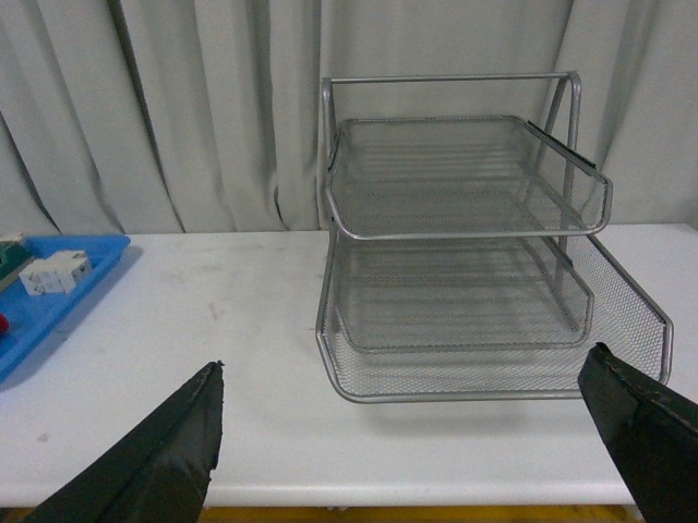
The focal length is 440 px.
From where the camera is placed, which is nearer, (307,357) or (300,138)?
(307,357)

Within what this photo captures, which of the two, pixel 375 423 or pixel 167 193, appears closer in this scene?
pixel 375 423

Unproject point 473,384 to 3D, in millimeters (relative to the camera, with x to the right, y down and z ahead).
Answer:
(90, 85, 314)

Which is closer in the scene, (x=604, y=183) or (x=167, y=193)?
(x=604, y=183)

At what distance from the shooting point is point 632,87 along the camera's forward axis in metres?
0.575

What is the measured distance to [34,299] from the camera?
582mm

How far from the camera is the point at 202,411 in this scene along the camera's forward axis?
9.0 cm

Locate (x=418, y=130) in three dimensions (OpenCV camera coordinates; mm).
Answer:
(101, -201, 637)

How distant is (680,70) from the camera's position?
0.566 m

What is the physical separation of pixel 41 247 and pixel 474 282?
673mm

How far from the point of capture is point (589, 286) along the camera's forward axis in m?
0.414

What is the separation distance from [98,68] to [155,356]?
1.302 feet

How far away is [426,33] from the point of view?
1.854 feet

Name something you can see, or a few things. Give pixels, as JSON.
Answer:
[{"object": "rack", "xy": [470, 271]}]

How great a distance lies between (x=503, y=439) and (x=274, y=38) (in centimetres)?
53.8

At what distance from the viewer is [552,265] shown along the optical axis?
51.4 cm

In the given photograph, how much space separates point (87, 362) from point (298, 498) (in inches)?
11.69

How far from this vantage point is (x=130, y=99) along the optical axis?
60.8 cm
